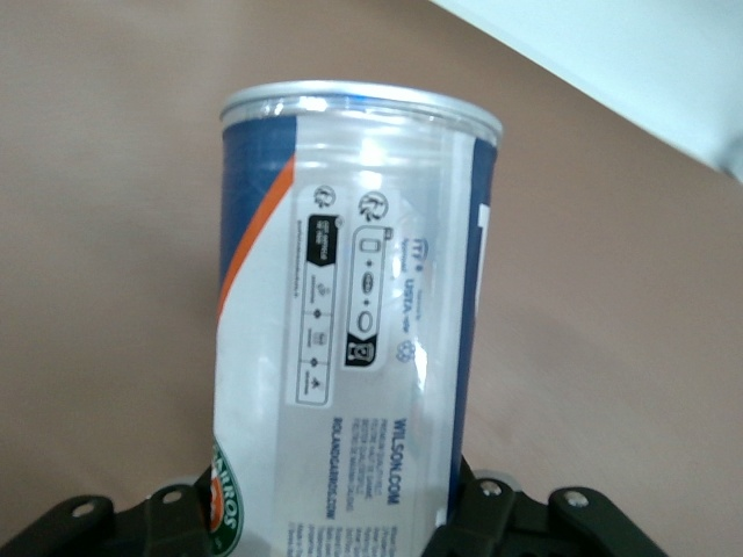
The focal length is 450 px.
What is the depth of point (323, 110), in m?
0.10
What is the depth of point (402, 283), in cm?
10.7
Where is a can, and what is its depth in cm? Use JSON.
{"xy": [356, 182], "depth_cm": 10.2}
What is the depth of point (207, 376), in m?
0.27
